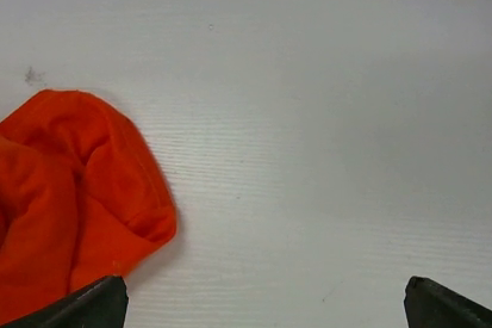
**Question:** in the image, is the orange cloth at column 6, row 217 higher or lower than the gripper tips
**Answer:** Higher.

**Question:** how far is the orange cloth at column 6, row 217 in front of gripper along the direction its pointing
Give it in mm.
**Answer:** 117 mm.

